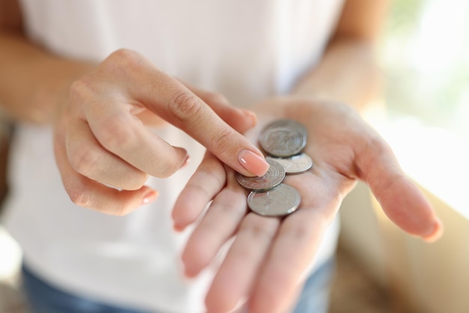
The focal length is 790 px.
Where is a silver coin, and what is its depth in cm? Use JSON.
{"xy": [275, 201], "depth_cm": 36.7}
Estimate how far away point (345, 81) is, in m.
0.506
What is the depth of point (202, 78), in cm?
49.2
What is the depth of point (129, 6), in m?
0.459
